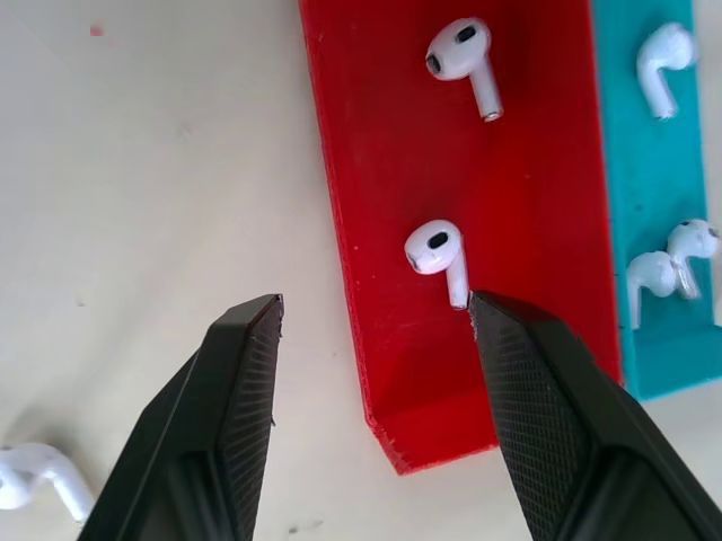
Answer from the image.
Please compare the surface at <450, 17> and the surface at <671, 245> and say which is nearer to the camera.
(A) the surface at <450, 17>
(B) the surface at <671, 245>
A
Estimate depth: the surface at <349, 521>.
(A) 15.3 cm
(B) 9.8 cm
A
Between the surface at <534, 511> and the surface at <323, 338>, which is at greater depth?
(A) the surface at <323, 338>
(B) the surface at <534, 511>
A
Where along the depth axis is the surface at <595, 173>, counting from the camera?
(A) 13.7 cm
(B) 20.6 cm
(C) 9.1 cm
A
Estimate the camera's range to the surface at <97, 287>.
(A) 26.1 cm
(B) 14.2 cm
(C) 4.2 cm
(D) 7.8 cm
B
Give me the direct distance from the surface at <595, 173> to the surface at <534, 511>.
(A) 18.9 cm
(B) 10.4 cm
B
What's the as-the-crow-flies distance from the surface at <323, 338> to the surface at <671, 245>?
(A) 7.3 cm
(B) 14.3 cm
B
